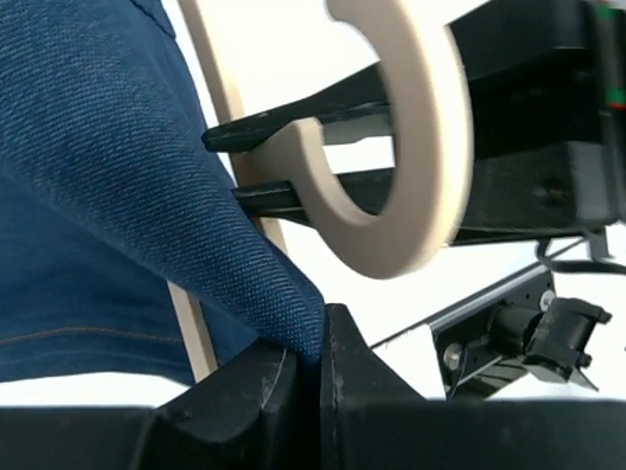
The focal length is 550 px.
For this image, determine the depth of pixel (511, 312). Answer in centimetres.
I'd estimate 60.9 centimetres.
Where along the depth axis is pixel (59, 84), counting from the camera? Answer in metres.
It's about 0.147 metres away.
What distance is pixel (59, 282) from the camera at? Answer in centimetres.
The depth is 24.5 centimetres.
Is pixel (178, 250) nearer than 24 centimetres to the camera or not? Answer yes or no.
yes
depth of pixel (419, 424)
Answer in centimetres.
3.5 centimetres.
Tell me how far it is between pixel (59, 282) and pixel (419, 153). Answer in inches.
Roughly 7.8 inches in a straight line.
